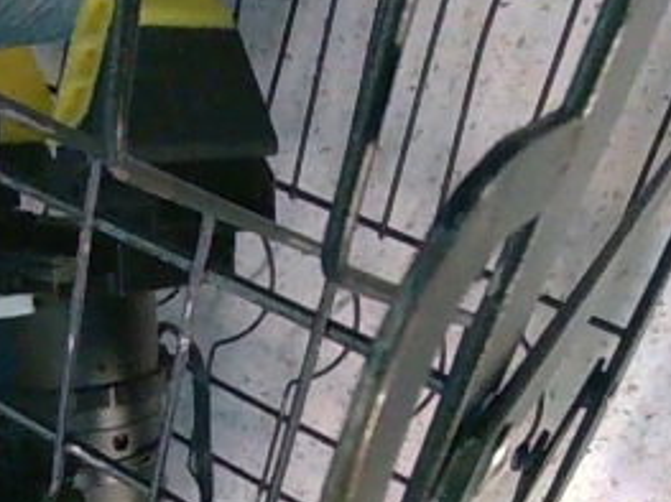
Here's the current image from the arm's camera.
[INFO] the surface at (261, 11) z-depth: 36.2 cm
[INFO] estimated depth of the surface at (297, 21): 35.7 cm
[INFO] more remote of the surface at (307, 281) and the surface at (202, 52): The surface at (307, 281)
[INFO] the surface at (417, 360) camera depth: 7.1 cm
